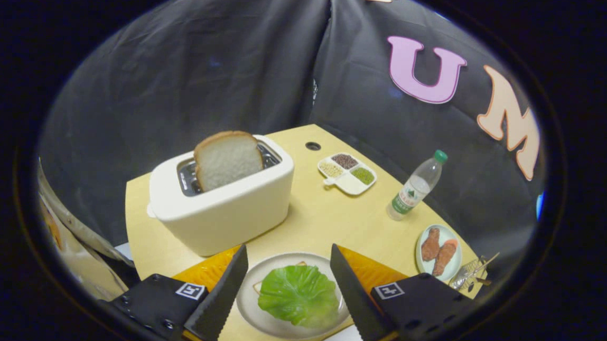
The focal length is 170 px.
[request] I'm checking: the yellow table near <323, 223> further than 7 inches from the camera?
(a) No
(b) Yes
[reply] (b)
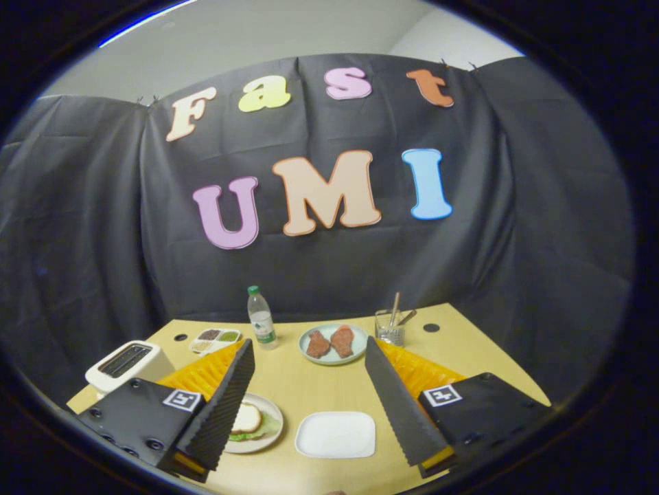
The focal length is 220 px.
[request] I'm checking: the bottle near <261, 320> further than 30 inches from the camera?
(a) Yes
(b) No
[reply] (b)
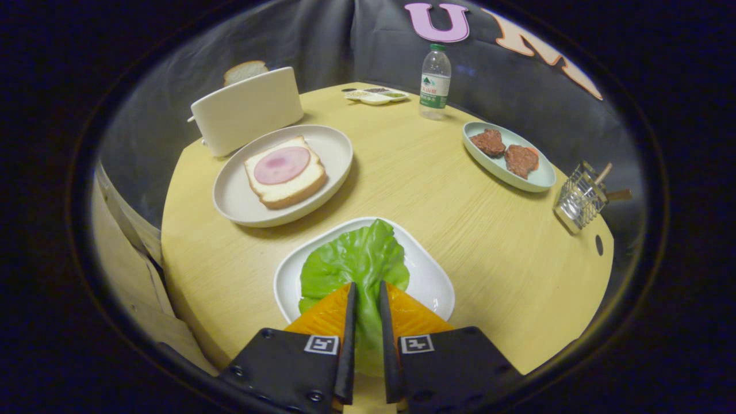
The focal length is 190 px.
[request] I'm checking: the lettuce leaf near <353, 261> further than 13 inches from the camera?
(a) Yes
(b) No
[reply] (b)
